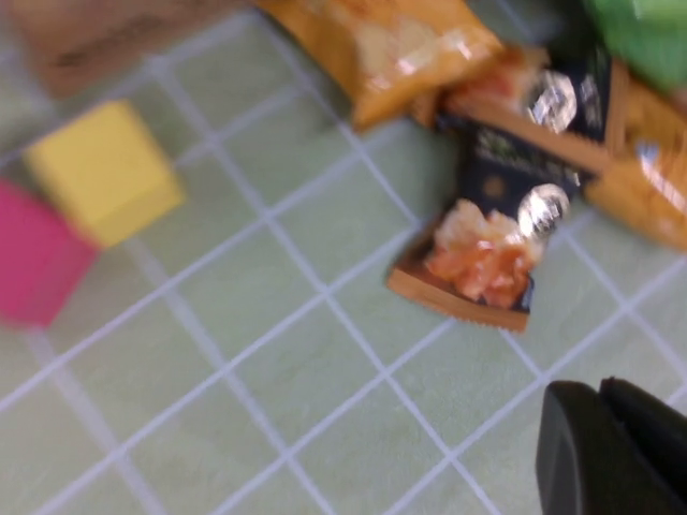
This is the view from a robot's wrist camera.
Prompt: If x runs from the photo's left edge rightward, is the yellow block seen at column 101, row 166's x minus the dark snack packet seen at column 559, row 102's x negative?
Response: yes

Prompt: Which direction, left or right, is a sideways-moving arm going if it passes over the dark snack packet seen at column 559, row 102 before the yellow block seen at column 101, row 166?
Response: left

Prompt: If the photo were flipped vertically, which side would the small snack packet seen at column 466, row 268 be on, left or right?
Response: right

Prompt: With y measured upward from the image's bottom edge, which of the small snack packet seen at column 466, row 268 or the yellow block seen at column 101, row 166 comes first when sorting by y descending?
Response: the yellow block

